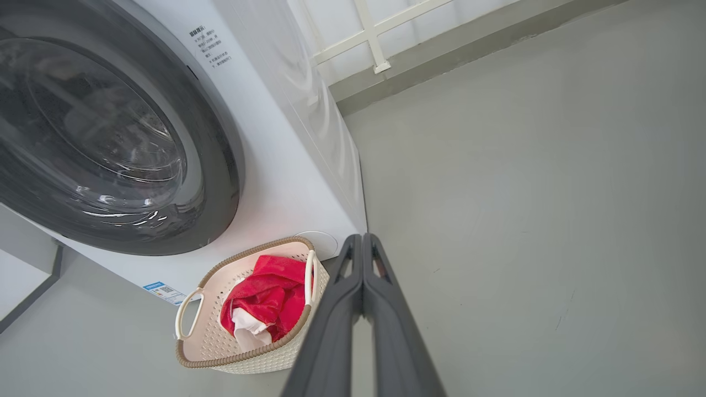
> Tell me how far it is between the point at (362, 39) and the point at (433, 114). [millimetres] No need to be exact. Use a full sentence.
The vector from the point at (362, 39) to the point at (433, 114) has a length of 510 mm.
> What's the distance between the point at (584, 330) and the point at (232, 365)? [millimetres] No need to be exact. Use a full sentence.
In the real scene, the point at (584, 330) and the point at (232, 365) are separated by 566 mm, point to point.
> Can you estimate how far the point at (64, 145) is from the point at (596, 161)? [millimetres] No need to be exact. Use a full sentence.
Going straight from the point at (596, 161) to the point at (64, 145) covers 1049 mm.
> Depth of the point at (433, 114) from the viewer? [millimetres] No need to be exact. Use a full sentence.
From where the picture was taken, the point at (433, 114) is about 954 mm away.
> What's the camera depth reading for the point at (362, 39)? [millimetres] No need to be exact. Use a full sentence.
The camera is separated from the point at (362, 39) by 1154 mm.
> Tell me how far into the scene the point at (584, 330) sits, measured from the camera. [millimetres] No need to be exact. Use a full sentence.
The camera is separated from the point at (584, 330) by 388 mm.
